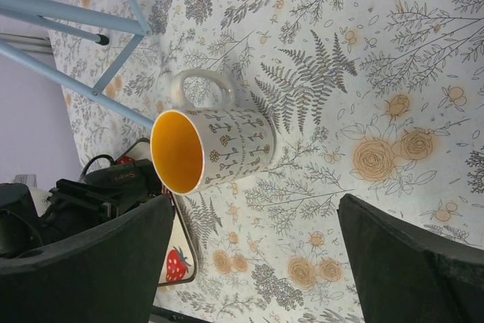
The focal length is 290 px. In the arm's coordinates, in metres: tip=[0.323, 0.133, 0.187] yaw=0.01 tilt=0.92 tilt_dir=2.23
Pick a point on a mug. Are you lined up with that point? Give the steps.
Mug: at (213, 144)
Spot straight below the gripper: (371, 156)
Offset right in the image ≈ -0.113 m
Offset up in the image ≈ 0.014 m
Image right, in the arm's axes = (cos(yaw), sin(yaw)) = (cos(0.01), sin(0.01)) = (1.000, 0.010)
Image up, in the arm's axes = (-sin(yaw), cos(yaw)) = (-0.010, 1.000)
Move = offset right × image right + offset up × image up = -0.113 × (1.000, 0.010) + 0.014 × (-0.010, 1.000) = (-0.113, 0.013) m
Target = tip + move = (0.323, 0.133) + (-0.113, 0.013) = (0.210, 0.146) m
Length of the move = √((-0.113)² + 0.013²) = 0.114 m
Lined up (within 0.02 m)? 0.114 ≥ 0.02, so no
